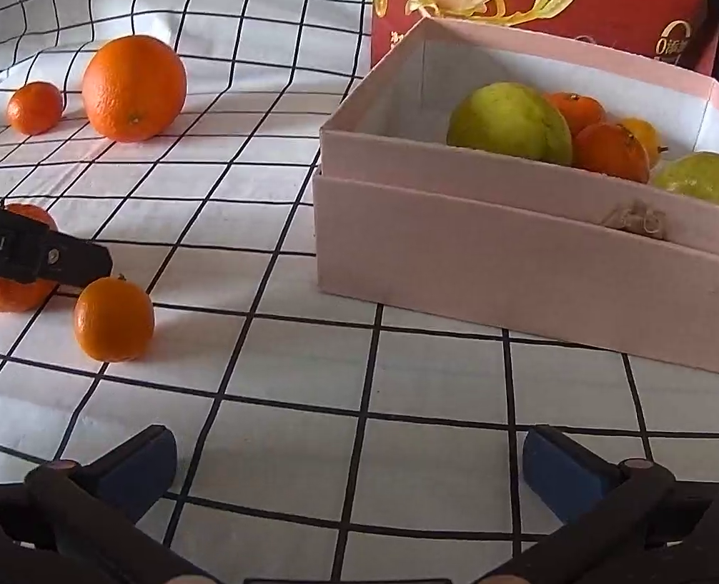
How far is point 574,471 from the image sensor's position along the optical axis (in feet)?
0.327

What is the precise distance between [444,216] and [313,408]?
0.074 meters

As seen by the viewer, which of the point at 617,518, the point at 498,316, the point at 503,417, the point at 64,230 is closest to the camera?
the point at 617,518

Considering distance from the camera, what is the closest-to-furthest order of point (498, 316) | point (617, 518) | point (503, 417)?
point (617, 518) < point (503, 417) < point (498, 316)

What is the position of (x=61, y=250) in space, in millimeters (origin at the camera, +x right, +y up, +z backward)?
(-108, 16, -172)

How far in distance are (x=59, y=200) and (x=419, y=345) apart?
22.1 centimetres

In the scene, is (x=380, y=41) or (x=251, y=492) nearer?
(x=251, y=492)

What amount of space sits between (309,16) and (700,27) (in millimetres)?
295

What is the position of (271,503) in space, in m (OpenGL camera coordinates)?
(-0.024, -0.060, -0.140)

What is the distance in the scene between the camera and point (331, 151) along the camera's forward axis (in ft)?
0.545

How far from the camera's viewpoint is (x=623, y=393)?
16.9 centimetres

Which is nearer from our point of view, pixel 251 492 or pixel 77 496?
pixel 77 496

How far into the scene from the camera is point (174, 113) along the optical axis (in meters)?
0.305

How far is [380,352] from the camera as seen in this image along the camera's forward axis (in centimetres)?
18.4

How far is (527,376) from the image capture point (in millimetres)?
176

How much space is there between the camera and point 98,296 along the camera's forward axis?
164 millimetres

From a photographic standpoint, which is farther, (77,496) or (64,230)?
(64,230)

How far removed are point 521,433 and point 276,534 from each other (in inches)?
3.18

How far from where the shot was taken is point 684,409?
0.532 ft

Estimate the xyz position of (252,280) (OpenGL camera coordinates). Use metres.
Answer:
(-0.043, 0.005, -0.213)

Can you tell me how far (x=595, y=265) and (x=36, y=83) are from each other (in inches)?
15.78

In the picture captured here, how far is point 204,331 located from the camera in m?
0.191

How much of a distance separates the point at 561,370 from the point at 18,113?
1.301 feet
